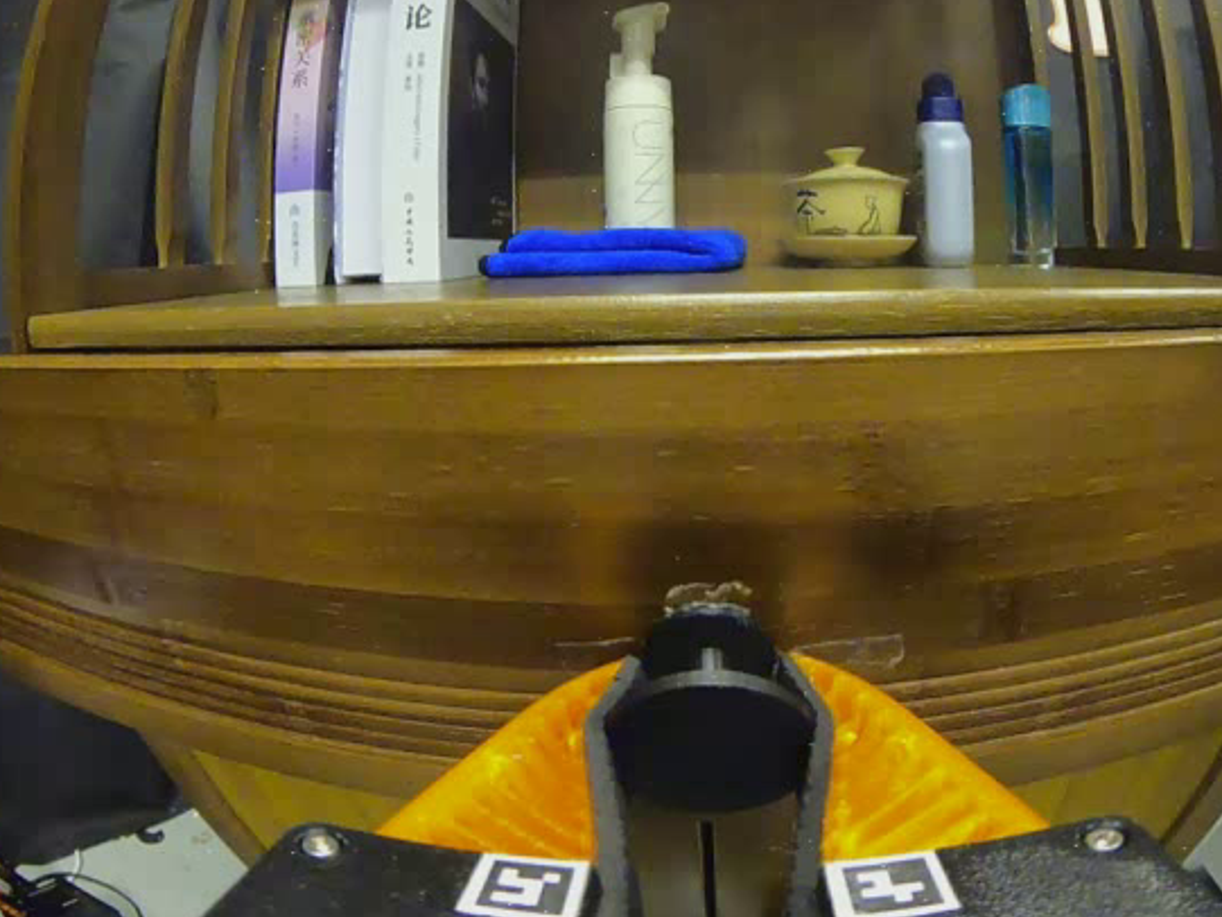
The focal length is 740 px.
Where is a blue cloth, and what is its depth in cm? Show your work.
Pixel: (554, 254)
Edge pixels: (493, 252), (744, 252)
Span in the image = 744 - 493 = 251 px
Real span ≈ 14.0 cm
Distance = focal length × real span / span in the image = 740 × 14.0 / 251 = 41.3 cm
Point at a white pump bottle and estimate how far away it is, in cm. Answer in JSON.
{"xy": [633, 129], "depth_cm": 42.6}
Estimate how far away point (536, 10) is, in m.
0.510
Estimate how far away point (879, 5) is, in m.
0.511
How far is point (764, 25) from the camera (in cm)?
51.5
